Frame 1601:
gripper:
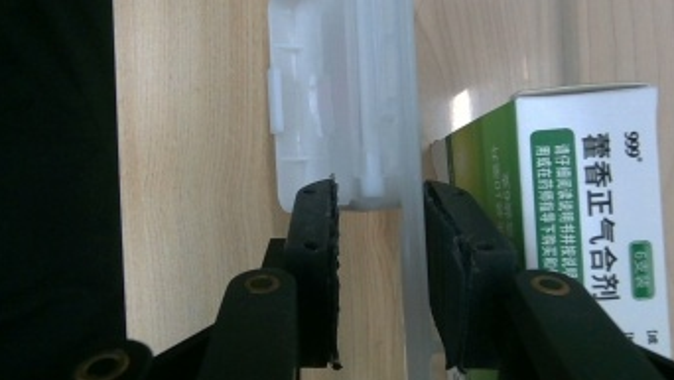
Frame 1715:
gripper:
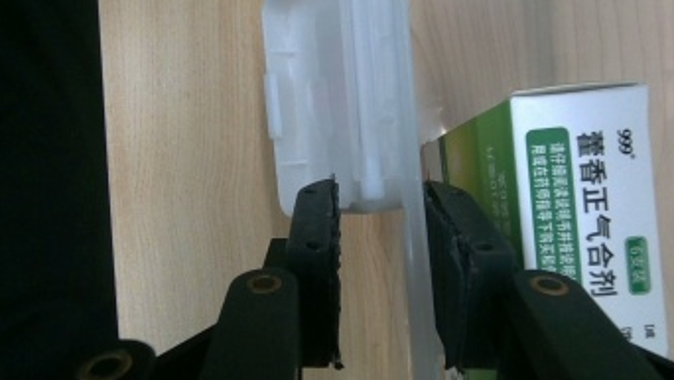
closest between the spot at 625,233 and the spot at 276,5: The spot at 625,233
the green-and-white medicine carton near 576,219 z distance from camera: 9 centimeters
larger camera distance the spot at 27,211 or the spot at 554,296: The spot at 27,211
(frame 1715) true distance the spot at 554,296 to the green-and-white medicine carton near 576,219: 3 centimeters
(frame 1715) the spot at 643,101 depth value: 9 centimeters
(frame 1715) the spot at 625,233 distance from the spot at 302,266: 7 centimeters
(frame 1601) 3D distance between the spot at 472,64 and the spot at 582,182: 11 centimeters
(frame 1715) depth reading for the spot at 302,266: 8 centimeters
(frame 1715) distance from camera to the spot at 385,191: 8 centimeters
